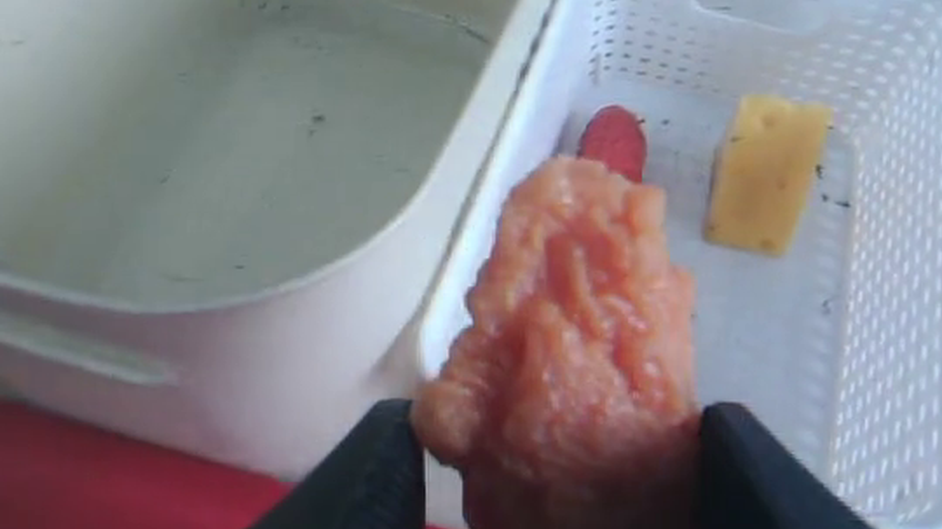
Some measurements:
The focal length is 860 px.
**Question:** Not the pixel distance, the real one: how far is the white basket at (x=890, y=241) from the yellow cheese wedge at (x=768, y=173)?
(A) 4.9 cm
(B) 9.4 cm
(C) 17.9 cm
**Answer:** (A) 4.9 cm

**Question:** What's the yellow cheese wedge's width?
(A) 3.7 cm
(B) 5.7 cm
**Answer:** (A) 3.7 cm

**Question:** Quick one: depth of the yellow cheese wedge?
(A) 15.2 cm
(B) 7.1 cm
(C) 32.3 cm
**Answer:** (C) 32.3 cm

